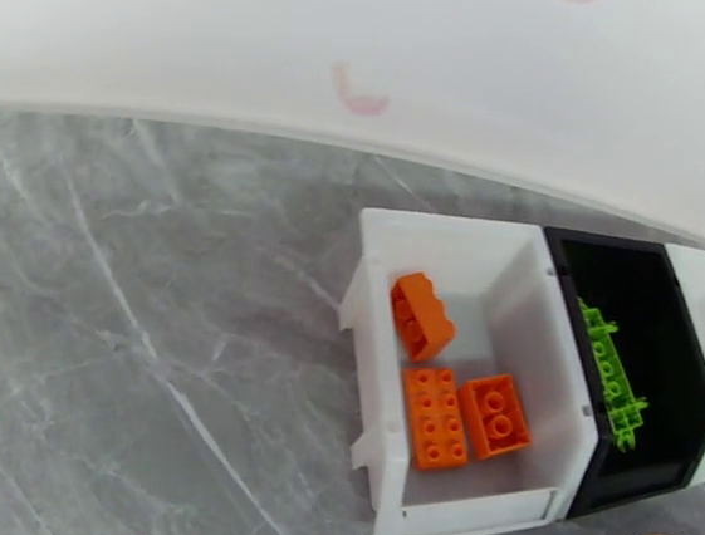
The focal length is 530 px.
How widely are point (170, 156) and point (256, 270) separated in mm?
126

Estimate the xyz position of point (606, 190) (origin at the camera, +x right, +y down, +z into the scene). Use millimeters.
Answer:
(256, -84, 487)

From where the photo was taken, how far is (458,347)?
0.353m

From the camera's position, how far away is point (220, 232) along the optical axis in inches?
14.26

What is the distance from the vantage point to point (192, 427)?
288mm

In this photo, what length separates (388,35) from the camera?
37.4 centimetres

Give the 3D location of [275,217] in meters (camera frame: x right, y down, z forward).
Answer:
(-0.056, -0.036, 0.379)

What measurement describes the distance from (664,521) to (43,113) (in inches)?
24.29

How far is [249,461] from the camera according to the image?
0.933 ft

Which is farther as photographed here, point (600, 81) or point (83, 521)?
point (600, 81)

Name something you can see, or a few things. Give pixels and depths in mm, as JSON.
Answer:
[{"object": "joined white-black-white open boxes", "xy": [463, 519], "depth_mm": 253}]

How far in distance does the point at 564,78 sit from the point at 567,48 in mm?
31

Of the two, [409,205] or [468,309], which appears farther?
[409,205]

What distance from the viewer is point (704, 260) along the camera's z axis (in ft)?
1.189

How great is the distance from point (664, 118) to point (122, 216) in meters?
0.462

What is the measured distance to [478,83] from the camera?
40.3 centimetres

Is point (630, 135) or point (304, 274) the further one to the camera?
point (630, 135)

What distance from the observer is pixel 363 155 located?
1.419 ft
